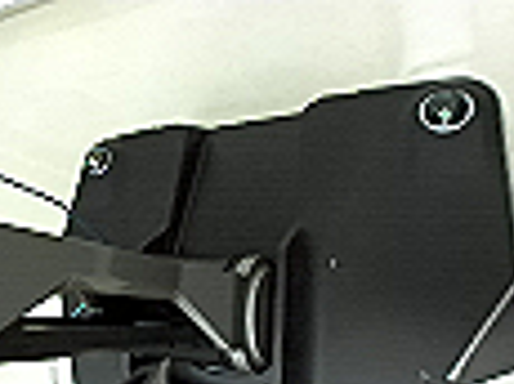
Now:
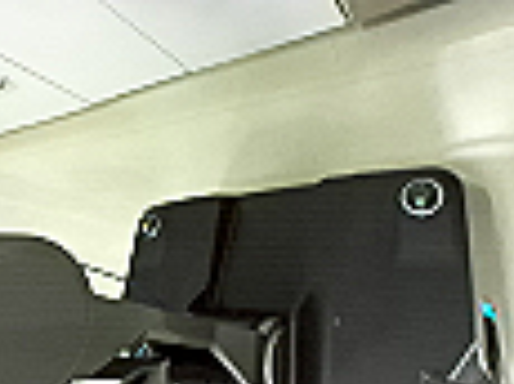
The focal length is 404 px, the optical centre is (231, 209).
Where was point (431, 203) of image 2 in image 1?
[457, 117]
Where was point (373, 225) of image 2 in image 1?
[383, 145]
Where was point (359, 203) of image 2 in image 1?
[366, 120]
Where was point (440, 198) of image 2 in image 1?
[469, 111]
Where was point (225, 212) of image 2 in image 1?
[192, 143]
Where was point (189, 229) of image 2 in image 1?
[148, 163]
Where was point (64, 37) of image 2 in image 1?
out of view
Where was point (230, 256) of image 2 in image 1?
[197, 195]
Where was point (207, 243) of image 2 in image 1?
[170, 177]
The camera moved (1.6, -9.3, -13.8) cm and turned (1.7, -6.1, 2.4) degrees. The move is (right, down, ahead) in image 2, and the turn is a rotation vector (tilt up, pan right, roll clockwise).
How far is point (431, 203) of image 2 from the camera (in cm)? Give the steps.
In image 1: (457, 117)
Lens distortion: small
With the camera's turn undone = (457, 117) rotated by (-1.7, 6.1, -2.4) degrees = (511, 113)
Shift in y = 113 - 203 = -90 px
Pixels from centre = 113 - 209 = -96 px
Depth = (focal length × move down - pixels from centre × move ahead) / shift = (404 × (-9.3) - (-96) × (-13.8)) / (-90) = (-3757.2 - 1324.8) / (-90) = -5082 / (-90) = 56.5 cm
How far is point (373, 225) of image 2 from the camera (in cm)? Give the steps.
In image 1: (383, 145)
Lens distortion: small
With the camera's turn undone = (383, 145) rotated by (-1.7, 6.1, -2.4) degrees = (431, 147)
Shift in y = 147 - 225 = -78 px
Pixels from centre = 147 - 209 = -62 px
Depth = (focal length × move down - pixels from centre × move ahead) / shift = (404 × (-9.3) - (-62) × (-13.8)) / (-78) = (-3757.2 - 855.6) / (-78) = -4612.8 / (-78) = 59.1 cm
